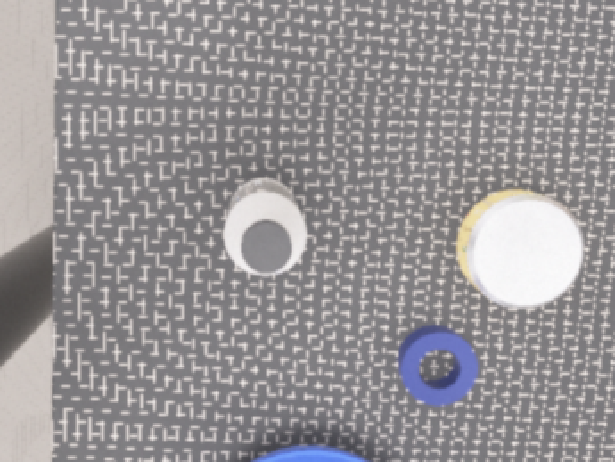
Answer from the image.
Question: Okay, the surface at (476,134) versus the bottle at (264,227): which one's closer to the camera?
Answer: the bottle at (264,227)

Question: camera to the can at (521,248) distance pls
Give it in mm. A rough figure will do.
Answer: 543 millimeters

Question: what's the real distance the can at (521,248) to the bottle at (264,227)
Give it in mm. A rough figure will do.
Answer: 215 millimeters

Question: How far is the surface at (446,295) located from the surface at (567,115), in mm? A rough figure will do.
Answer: 163 millimeters

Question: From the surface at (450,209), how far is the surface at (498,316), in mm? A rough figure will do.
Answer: 94 millimeters

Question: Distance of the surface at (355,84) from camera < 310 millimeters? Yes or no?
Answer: no

